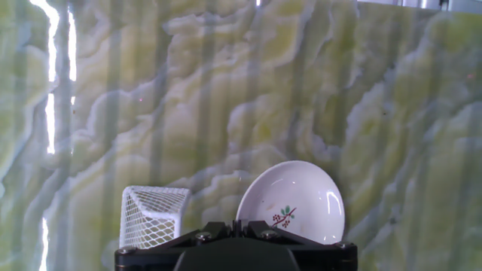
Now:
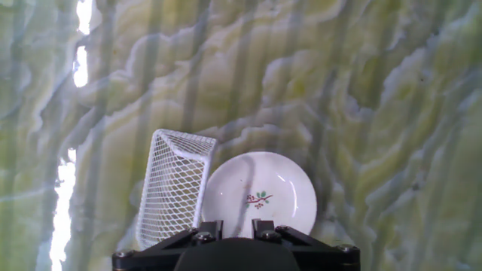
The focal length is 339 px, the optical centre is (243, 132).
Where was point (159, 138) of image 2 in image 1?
[129, 197]
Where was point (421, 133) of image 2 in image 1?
[390, 166]
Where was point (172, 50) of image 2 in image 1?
[134, 105]
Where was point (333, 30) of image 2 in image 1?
[291, 73]
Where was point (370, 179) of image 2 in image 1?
[346, 217]
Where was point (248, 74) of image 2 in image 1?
[213, 123]
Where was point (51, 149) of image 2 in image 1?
[16, 216]
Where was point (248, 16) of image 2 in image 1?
[207, 67]
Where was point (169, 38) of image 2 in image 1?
[129, 94]
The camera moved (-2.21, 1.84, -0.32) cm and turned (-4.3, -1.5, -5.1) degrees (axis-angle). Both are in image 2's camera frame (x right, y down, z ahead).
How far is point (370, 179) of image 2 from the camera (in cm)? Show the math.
Match in image 1: (346, 217)
Lens distortion: small
Corrected for the turn = (346, 217) rotated by (4.3, 1.5, 5.1) degrees = (347, 200)
Disparity in x = 347 - 370 = -23 px
Pixels from centre = 347 - 243 = 104 px
Depth = (focal length * move right - pixels from centre * move ahead) / disparity = (339 * (-2.21) - 104 * (-0.32)) / (-23) = (-749.19 - (-33.28)) / (-23) = -715.91 / (-23) = 31.1 cm
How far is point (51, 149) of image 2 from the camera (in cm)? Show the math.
Match in image 1: (16, 216)
Lens distortion: small
Corrected for the turn = (16, 216) rotated by (4.3, 1.5, 5.1) degrees = (26, 169)
Disparity in x = 26 - 51 = -25 px
Pixels from centre = 26 - 243 = -217 px
Depth = (focal length * move right - pixels from centre * move ahead) / disparity = (339 * (-2.21) - (-217) * (-0.32)) / (-25) = (-749.19 - 69.44) / (-25) = -818.63 / (-25) = 32.7 cm
